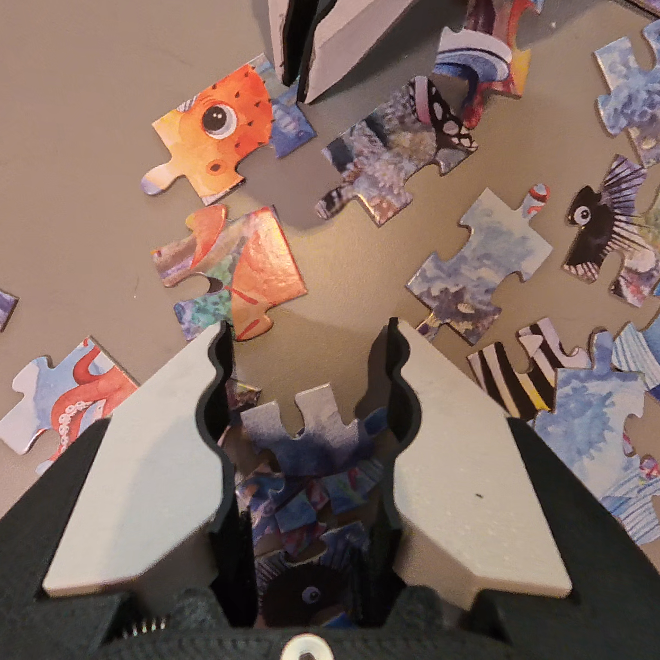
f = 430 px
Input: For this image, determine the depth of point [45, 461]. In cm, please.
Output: 14.3
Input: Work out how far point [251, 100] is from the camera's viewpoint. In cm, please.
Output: 15.9
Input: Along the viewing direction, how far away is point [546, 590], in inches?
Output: 2.3
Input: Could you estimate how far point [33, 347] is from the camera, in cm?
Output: 14.6
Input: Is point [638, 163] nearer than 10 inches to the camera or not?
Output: yes
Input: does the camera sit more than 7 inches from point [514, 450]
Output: no
